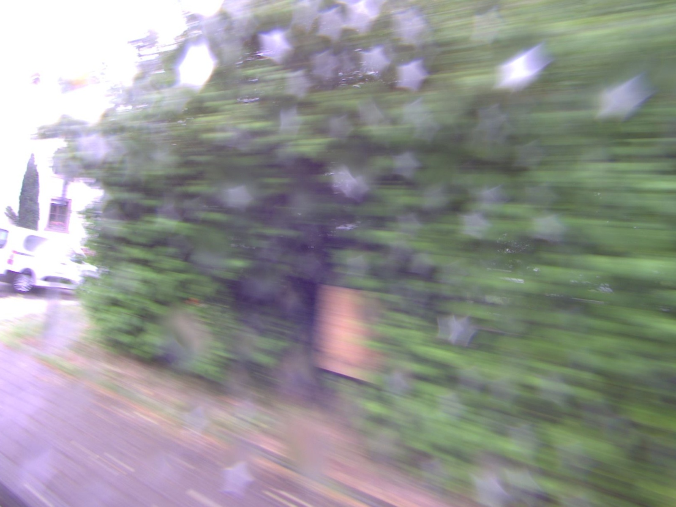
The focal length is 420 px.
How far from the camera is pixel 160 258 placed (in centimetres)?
386

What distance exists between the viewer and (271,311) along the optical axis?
4.61m

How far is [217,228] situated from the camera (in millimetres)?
3797

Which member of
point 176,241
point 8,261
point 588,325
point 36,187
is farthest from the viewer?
point 36,187

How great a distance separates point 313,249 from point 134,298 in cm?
181

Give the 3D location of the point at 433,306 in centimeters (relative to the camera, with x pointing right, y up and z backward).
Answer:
(69, -37, -305)

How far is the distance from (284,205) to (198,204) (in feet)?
2.78

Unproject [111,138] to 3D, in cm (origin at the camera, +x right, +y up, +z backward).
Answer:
(-192, 94, -346)

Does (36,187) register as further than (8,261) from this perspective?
Yes

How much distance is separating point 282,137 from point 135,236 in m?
1.80

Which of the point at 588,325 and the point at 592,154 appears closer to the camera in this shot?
the point at 588,325

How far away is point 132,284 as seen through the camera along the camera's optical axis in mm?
3672

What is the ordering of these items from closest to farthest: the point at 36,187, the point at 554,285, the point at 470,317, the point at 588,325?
the point at 588,325 < the point at 554,285 < the point at 470,317 < the point at 36,187

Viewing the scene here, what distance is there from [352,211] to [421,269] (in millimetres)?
807

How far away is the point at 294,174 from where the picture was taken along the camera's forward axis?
3.42 m

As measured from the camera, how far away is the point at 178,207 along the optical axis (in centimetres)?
392

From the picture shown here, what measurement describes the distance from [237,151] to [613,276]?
9.46 ft

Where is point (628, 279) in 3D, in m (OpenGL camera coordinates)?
(1.39, -0.12, -2.08)

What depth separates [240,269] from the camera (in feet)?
11.2

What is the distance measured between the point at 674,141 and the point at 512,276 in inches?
37.4

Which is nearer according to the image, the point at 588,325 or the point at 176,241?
the point at 588,325

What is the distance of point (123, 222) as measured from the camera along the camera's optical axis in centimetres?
427

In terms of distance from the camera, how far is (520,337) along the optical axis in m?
2.55
